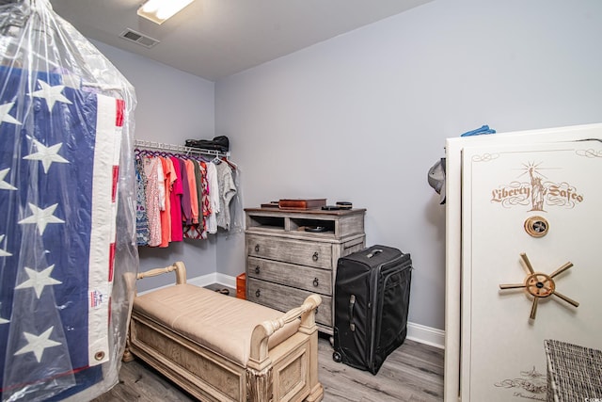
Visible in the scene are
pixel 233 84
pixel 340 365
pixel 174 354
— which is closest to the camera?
pixel 174 354

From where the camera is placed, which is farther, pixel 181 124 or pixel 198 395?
pixel 181 124

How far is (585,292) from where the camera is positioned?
3.71 ft

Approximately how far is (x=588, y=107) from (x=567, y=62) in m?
0.30

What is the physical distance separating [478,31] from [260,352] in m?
2.43

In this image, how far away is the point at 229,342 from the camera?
1304mm

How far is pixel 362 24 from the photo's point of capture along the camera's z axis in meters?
2.42

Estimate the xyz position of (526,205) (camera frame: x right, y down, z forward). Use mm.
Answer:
(985, 21, 1225)

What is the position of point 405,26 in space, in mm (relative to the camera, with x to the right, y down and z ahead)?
(837, -1389, 2234)

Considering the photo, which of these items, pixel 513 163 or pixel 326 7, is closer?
pixel 513 163

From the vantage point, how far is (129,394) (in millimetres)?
1604

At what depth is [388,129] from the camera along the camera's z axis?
2.35m

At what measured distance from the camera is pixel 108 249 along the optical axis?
62 cm

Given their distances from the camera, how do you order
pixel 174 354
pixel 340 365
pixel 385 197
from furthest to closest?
pixel 385 197
pixel 340 365
pixel 174 354

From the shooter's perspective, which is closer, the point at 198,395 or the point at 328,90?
the point at 198,395

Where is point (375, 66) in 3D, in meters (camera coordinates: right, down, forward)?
(0.64, -1.15, 2.39)

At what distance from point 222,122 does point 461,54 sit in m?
2.71

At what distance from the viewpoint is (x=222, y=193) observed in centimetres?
327

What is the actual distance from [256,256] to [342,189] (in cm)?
102

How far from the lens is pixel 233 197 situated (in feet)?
11.4

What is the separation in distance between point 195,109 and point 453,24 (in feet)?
9.30

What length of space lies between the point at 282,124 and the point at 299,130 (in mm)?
247

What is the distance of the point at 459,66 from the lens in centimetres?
203
